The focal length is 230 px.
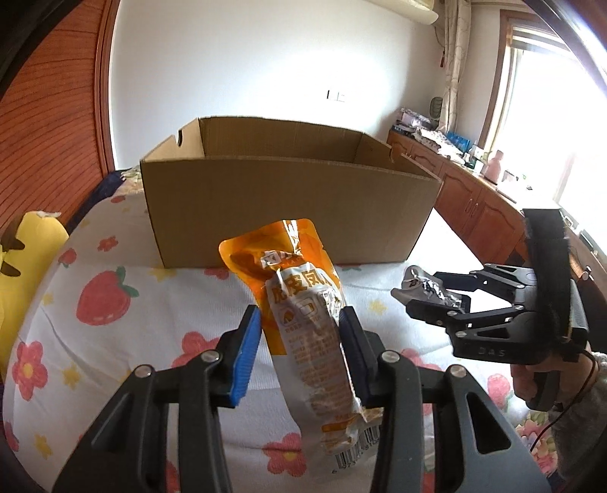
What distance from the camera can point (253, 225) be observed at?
0.694 feet

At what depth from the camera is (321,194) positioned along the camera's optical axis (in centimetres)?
20.3

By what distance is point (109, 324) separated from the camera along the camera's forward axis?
0.511 feet

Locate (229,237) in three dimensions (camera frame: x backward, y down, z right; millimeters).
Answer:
(-215, -13, -69)

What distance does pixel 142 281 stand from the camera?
20.4 cm

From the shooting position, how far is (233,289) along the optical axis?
22.3 centimetres

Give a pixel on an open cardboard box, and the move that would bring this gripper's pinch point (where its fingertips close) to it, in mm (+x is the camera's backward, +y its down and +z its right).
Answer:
[288, 209], offset (-77, -73, -12)

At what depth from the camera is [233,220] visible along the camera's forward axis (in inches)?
8.02

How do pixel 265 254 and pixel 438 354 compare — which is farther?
pixel 438 354

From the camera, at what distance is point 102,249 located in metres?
0.22

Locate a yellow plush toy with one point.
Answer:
(27,250)

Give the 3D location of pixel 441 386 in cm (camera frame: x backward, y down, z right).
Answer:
(-6.2, 4.8, 4.9)

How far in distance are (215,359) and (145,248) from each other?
241 millimetres

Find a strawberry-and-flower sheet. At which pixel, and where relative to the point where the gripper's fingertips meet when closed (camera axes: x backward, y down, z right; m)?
(113, 314), offset (-0.034, 0.027, -0.182)

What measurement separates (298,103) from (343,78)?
17.88 inches

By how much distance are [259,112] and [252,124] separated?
158.6 cm

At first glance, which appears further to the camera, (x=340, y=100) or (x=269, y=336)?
(x=340, y=100)

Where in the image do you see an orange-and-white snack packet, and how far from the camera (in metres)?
(303, 325), 0.107 metres

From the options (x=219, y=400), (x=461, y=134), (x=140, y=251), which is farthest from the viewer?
(x=461, y=134)

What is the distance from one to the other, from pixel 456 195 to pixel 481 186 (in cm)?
22.1

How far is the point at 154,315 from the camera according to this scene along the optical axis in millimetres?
179

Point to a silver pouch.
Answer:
(421, 284)
